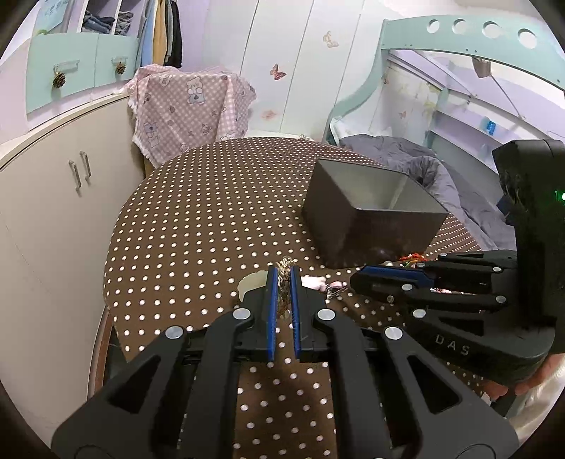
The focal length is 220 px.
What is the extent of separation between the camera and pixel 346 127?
5.214 ft

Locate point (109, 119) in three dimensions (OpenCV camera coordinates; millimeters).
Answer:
(-653, -373, 559)

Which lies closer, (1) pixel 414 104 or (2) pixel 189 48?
(2) pixel 189 48

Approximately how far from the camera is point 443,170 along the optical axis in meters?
0.880

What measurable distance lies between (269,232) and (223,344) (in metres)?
0.156

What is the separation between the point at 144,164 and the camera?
953 millimetres

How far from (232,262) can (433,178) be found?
3.756 feet

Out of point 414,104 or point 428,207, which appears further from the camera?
point 414,104

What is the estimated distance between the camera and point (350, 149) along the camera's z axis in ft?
4.562

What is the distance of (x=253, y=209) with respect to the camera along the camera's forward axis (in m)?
0.240

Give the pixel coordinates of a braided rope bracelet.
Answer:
(284, 268)

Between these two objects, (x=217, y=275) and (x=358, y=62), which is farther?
(x=358, y=62)

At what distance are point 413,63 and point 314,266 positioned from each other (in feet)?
6.888

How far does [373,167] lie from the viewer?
0.241 metres

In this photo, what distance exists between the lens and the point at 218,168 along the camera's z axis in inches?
11.94

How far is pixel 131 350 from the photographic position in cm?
9.4

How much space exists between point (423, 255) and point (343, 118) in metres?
1.664

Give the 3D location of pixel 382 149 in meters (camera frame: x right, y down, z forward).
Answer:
(0.694, -0.486, 1.366)
